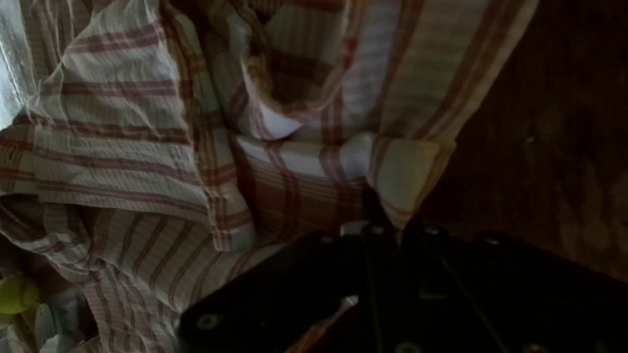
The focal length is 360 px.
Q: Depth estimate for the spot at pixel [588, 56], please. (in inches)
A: It's 4.6 in away.
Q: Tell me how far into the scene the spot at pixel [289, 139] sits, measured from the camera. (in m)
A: Approximately 0.184 m.
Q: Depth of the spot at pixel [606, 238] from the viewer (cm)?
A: Roughly 12.7 cm.
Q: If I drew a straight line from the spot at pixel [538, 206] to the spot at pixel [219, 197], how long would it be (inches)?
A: roughly 6.3 in
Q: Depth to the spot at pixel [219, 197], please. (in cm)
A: Roughly 21.1 cm from the viewpoint.
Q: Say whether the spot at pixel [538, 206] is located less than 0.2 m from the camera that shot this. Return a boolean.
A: true
